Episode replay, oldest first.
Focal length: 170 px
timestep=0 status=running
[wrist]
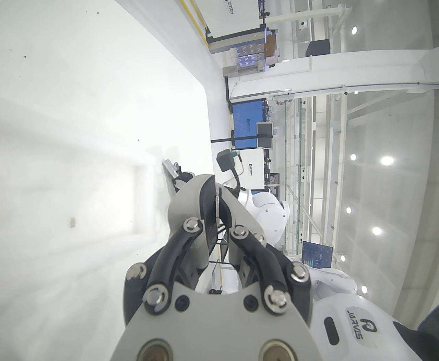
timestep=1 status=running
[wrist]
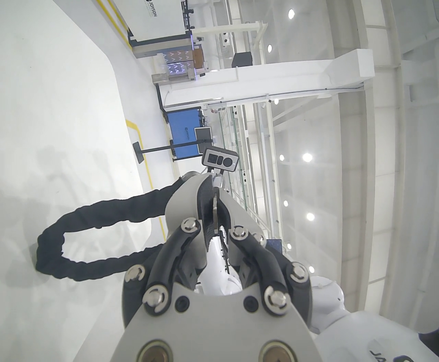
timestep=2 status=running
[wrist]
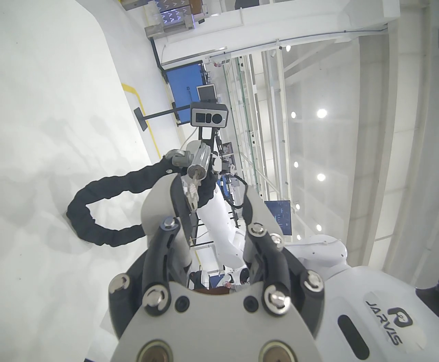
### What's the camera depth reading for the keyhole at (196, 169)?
0.15 m

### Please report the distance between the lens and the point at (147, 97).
2.88 m

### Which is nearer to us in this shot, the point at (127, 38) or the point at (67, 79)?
the point at (67, 79)

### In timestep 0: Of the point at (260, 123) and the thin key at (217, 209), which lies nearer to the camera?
the thin key at (217, 209)

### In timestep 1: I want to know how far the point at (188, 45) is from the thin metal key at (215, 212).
3.96 m

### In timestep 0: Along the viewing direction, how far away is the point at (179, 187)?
0.42 m

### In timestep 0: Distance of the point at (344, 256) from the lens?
4.65 m

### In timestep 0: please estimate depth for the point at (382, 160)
3.42 m

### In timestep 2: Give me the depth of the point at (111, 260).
0.31 m

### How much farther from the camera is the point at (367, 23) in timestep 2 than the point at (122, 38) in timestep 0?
2.25 m

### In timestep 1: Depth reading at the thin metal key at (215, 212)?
0.12 m

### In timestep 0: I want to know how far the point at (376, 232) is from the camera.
3.64 m

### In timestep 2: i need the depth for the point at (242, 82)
4.83 m

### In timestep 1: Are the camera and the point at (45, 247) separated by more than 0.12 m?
yes

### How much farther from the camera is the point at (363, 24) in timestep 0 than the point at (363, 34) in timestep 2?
0.52 m

